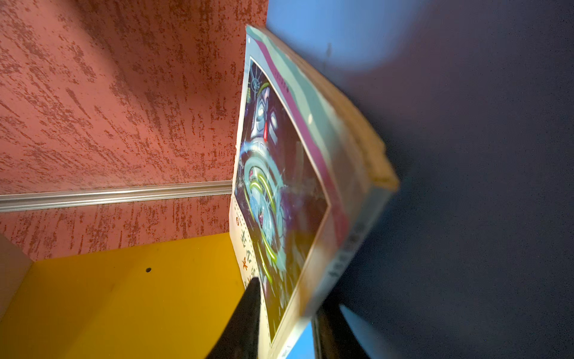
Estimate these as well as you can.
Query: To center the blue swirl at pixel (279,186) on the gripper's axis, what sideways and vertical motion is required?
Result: The gripper should go 0.1 centimeters left and 2.7 centimeters up.
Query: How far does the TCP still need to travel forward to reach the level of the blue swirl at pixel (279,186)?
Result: 4.4 centimeters along the approach axis.
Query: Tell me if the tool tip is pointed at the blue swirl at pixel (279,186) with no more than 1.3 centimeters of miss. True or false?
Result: False
